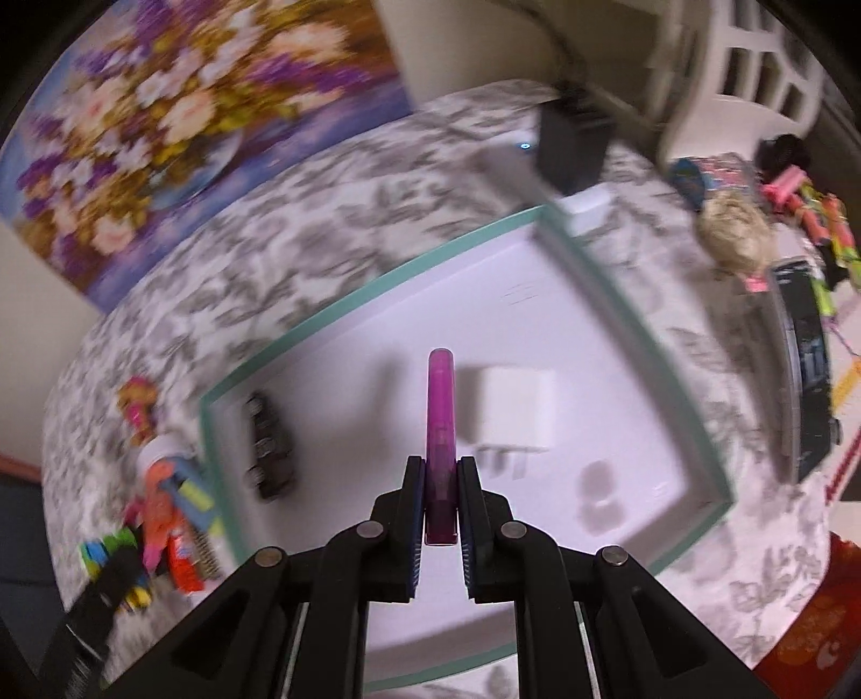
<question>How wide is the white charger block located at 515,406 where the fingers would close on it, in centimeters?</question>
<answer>~4.1 centimeters.</answer>
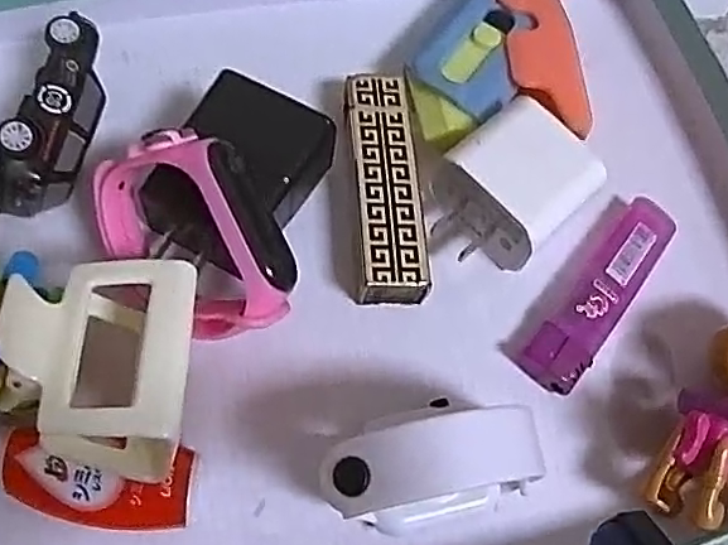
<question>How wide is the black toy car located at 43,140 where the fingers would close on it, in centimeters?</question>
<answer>~2.6 centimeters.</answer>
